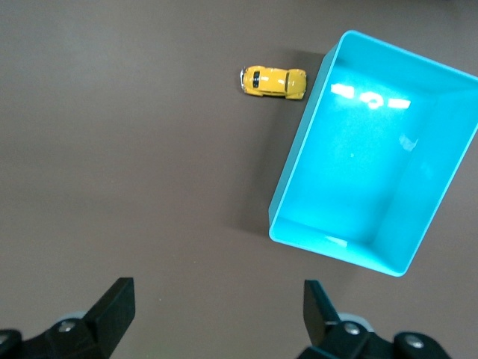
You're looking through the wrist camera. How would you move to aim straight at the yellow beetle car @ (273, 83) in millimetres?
right 67, up 180
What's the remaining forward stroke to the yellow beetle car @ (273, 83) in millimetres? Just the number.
324
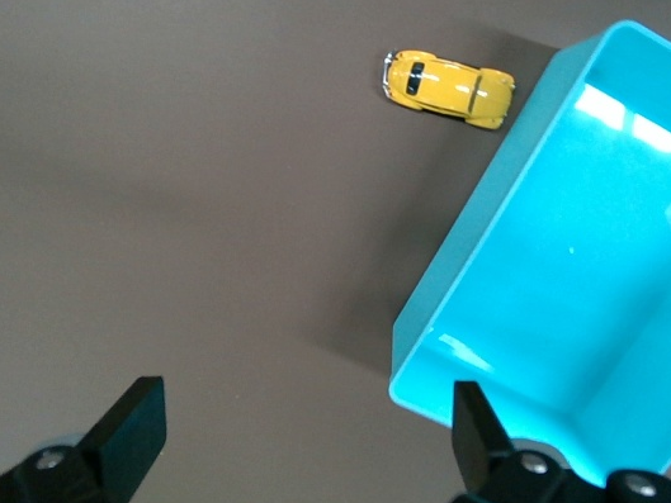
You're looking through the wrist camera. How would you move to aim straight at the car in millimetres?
right 94, up 134
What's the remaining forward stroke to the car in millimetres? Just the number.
244
